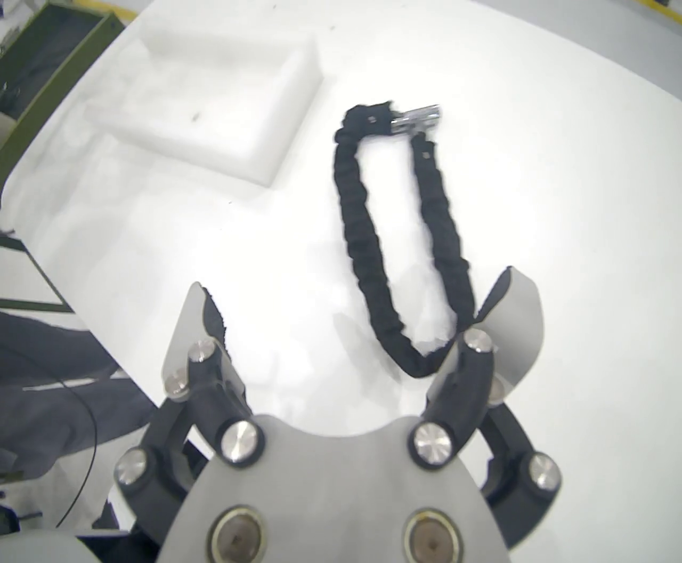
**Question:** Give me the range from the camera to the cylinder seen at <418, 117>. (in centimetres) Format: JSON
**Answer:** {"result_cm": 25.2}

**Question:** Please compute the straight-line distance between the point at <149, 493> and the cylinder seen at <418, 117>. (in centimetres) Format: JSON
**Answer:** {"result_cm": 31.2}

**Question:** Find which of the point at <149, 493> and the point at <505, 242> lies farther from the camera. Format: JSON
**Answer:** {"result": "point at <505, 242>"}

